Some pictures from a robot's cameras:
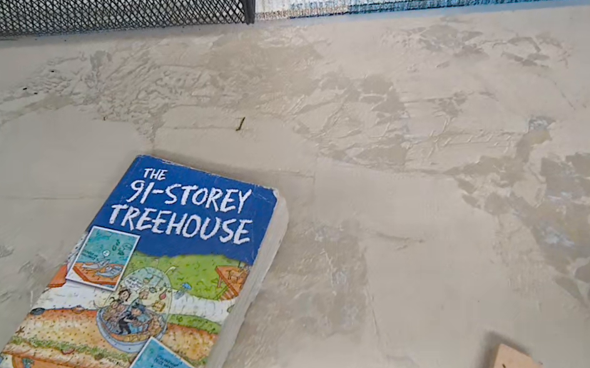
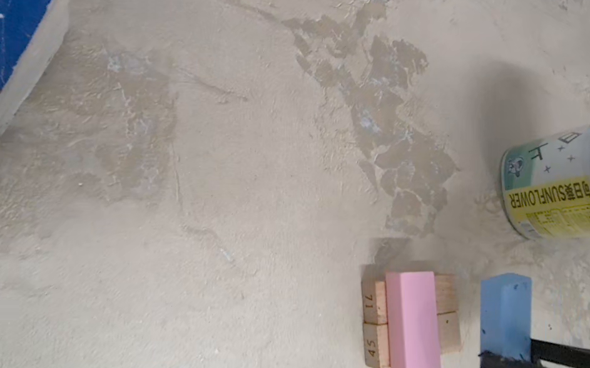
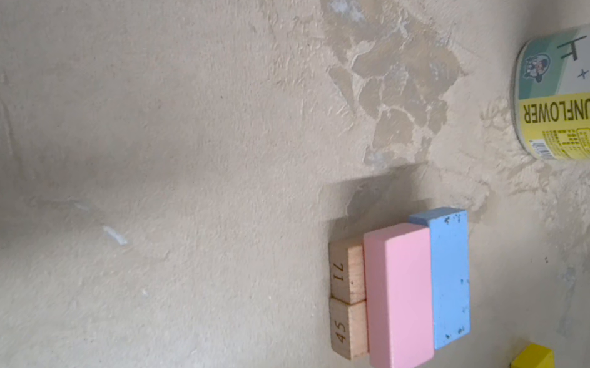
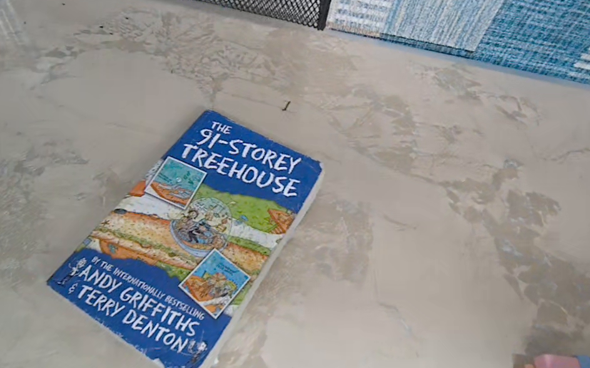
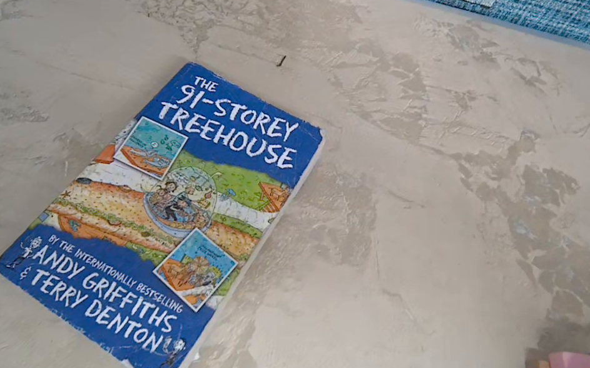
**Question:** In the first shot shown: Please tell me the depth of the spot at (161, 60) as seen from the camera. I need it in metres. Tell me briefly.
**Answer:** Looks like 0.427 m.

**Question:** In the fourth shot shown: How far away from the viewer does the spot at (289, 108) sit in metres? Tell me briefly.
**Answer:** About 0.454 m from the camera.

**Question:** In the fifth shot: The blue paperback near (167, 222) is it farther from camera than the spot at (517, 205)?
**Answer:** no

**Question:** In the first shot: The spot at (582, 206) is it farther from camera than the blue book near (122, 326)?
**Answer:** yes

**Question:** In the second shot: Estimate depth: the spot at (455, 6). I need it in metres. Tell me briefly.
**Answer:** I'd estimate 0.381 m.

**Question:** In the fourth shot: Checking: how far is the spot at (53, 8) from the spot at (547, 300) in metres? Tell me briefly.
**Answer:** About 0.588 m apart.

